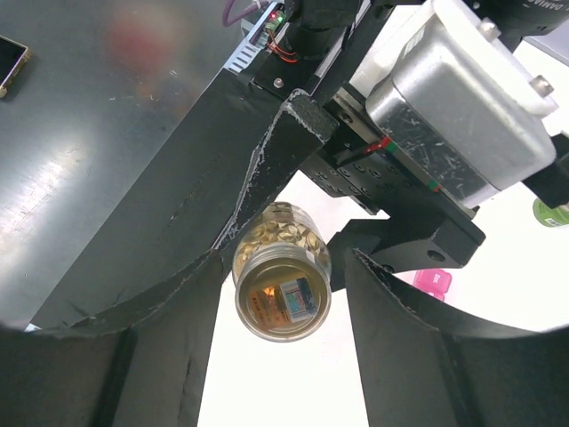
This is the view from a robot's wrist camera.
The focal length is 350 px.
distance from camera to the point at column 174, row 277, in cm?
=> 11.0 centimeters
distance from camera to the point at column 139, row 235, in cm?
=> 42.8 centimeters
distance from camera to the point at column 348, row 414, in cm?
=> 41.9 centimeters
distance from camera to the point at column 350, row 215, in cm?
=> 47.4 centimeters
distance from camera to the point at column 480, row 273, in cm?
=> 47.9 centimeters
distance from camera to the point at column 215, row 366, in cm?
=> 41.2 centimeters
